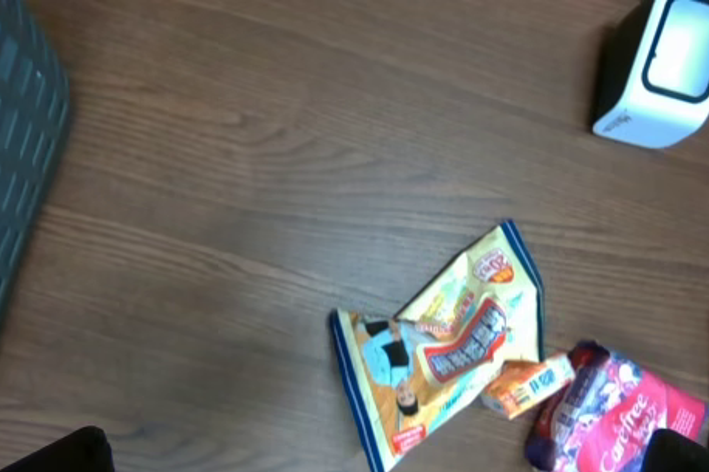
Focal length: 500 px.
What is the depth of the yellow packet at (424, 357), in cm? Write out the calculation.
True size ≈ 19.6 cm
Edge pixels: (348, 398), (543, 296)
Apparent size = √((543 - 348)² + (398 - 296)²) = 220 px
Depth = focal length × true size / apparent size = 500 × 19.6 / 220 = 44.5 cm
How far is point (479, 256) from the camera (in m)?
0.46
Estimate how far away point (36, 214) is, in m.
0.40
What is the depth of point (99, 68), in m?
0.43
